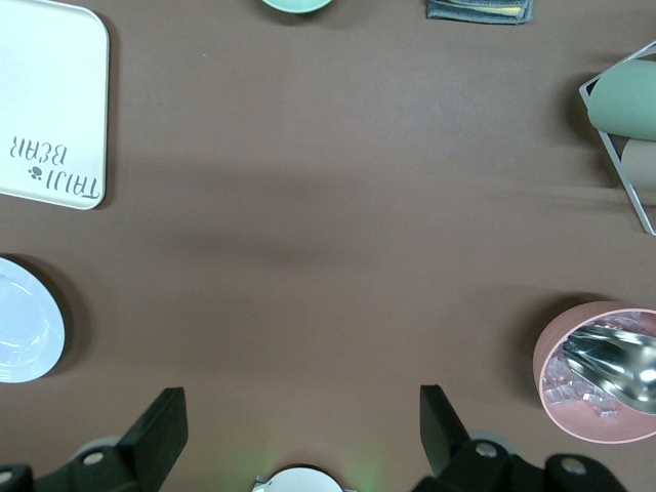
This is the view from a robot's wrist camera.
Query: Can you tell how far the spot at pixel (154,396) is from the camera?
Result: About 26.2 inches.
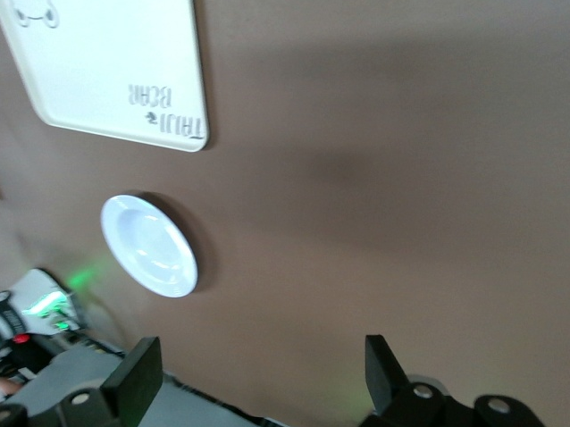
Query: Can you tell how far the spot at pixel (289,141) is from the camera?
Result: About 16.9 inches.
